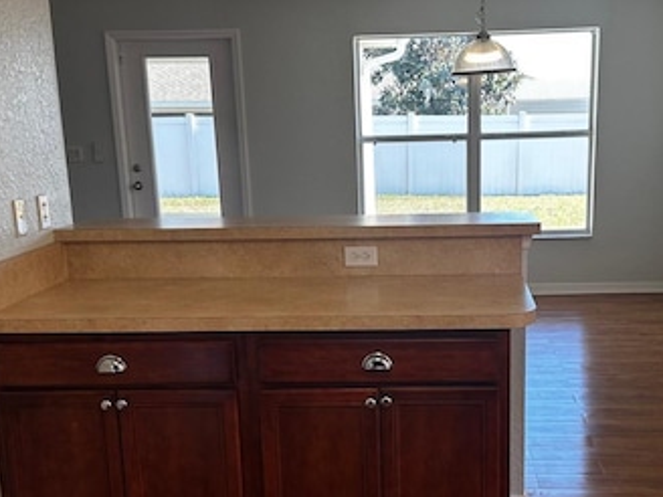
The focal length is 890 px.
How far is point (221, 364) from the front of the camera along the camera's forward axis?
2.42 metres

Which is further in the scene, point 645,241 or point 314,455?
point 645,241

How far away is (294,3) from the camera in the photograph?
6850mm

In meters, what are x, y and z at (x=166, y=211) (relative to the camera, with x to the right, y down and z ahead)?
(-1.29, -0.28, 7.25)

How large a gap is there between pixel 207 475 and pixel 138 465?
0.63ft

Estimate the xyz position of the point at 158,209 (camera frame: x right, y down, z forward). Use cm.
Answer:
(-133, -29, 714)

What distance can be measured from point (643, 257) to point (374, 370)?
507cm

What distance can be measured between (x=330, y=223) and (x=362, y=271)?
0.74 feet

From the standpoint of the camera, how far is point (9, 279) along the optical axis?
2578 mm

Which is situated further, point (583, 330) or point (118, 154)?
point (118, 154)

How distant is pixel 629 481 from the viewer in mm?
3233

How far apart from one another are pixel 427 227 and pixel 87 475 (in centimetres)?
125

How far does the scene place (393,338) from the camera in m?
2.35

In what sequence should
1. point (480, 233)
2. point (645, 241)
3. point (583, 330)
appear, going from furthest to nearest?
point (645, 241) > point (583, 330) > point (480, 233)

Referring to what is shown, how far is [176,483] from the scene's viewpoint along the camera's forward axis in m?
2.48

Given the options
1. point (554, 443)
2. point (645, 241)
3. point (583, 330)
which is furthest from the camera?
point (645, 241)

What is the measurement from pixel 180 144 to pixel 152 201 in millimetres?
492

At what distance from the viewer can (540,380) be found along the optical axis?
4592mm

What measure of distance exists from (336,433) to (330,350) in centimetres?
24

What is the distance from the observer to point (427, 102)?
275 inches

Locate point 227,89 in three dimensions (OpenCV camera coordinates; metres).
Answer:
(-0.78, -1.19, 7.01)

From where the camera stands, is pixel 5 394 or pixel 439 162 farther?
pixel 439 162

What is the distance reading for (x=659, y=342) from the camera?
5298 mm
